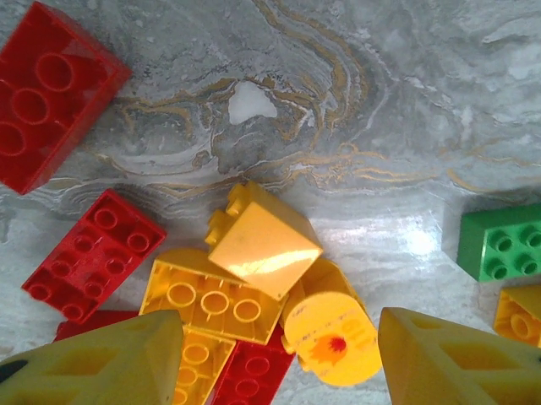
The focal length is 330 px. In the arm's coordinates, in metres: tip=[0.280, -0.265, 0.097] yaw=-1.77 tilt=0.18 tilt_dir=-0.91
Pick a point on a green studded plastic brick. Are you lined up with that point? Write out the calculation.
Green studded plastic brick: pixel (500, 240)
Going straight down, the gripper lands at: (265, 252)
Error right in the image ≈ 0.117 m
Error up in the image ≈ -0.006 m, ignoring height (the point only appears above the landing spot because of the viewpoint)
Image right, in the arm's axes = (cos(yaw), sin(yaw)) = (cos(-1.77), sin(-1.77)) = (-0.198, -0.980)
Image up, in the arm's axes = (-sin(yaw), cos(yaw)) = (0.980, -0.198)
Move = error right * image right + error up * image up = 0.117 * (-0.198, -0.980) + (-0.006) * (0.980, -0.198) = (-0.029, -0.113) m
Goal = tip + move = (0.280, -0.265) + (-0.029, -0.113) = (0.251, -0.378) m
Distance to move = sqrt((-0.029)^2 + (-0.113)^2) = 0.117 m
Lined up (within 0.02 m)? 0.117 >= 0.02, so no
